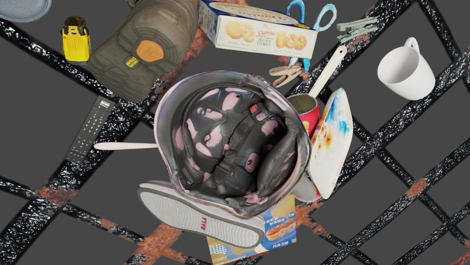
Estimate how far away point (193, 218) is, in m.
0.615
